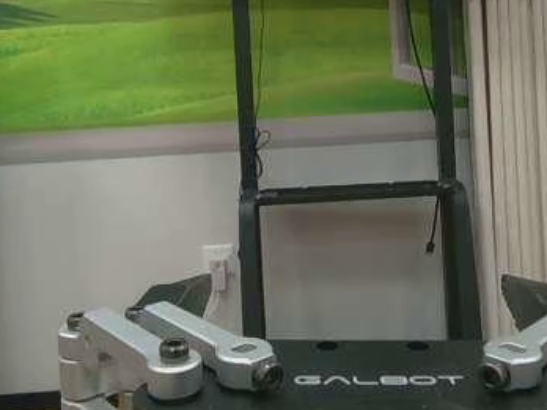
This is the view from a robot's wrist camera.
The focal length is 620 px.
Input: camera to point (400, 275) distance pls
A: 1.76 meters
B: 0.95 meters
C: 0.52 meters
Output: A
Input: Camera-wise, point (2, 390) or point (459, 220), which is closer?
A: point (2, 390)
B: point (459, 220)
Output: B
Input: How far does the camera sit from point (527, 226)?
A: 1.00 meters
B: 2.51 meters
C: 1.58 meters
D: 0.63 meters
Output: C
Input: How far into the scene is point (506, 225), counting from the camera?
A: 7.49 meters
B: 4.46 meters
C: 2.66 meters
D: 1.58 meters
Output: D
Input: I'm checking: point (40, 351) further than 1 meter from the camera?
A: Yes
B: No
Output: A
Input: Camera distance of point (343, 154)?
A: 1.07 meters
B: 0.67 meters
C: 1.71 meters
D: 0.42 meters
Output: C
